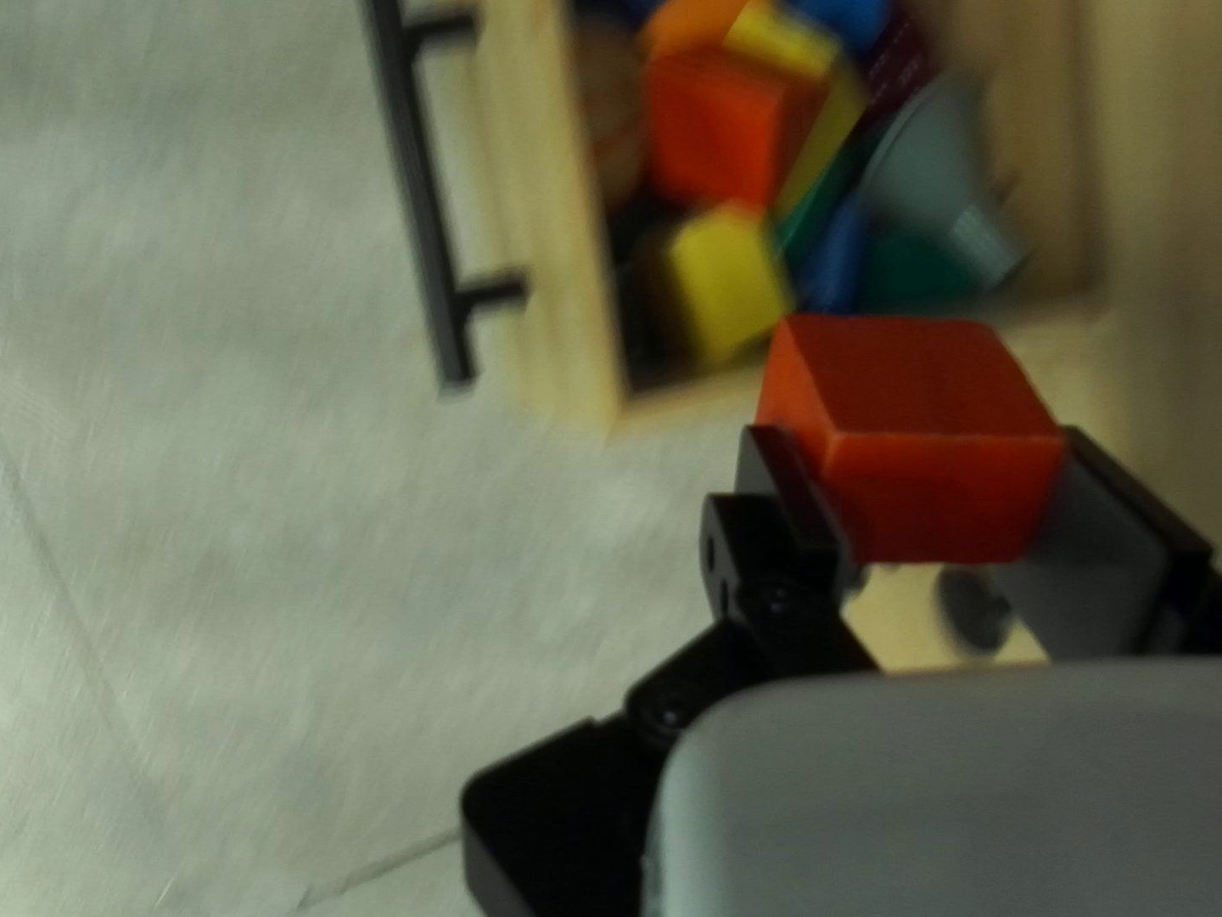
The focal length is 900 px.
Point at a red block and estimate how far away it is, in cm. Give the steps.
Location: (909, 408)
Edge pixels: (795, 437), (1066, 446)
Apparent size = sqrt((1066 - 795)**2 + (446 - 437)**2) = 271 px
Physical size ~ 4.1 cm
Depth = focal length * physical size / apparent size = 900 * 4.1 / 271 = 13.6 cm
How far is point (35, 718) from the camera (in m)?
0.341
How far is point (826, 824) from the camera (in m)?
0.069
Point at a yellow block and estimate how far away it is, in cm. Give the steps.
Location: (728, 278)
Edge pixels: (678, 301), (781, 266)
Apparent size = sqrt((781 - 678)**2 + (301 - 266)**2) = 109 px
Physical size ~ 3.8 cm
Depth = focal length * physical size / apparent size = 900 * 3.8 / 109 = 31.4 cm
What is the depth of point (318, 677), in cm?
36.2
